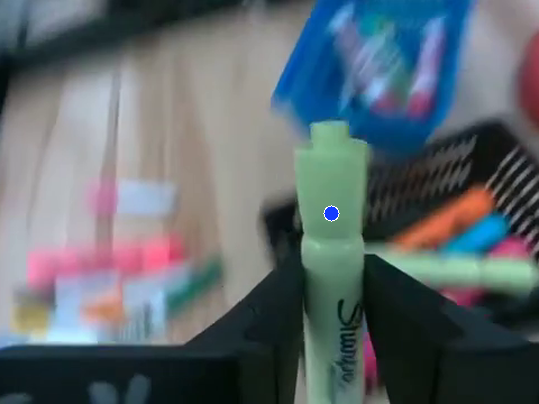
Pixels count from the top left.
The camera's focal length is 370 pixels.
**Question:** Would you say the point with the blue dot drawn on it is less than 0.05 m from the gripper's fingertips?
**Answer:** yep

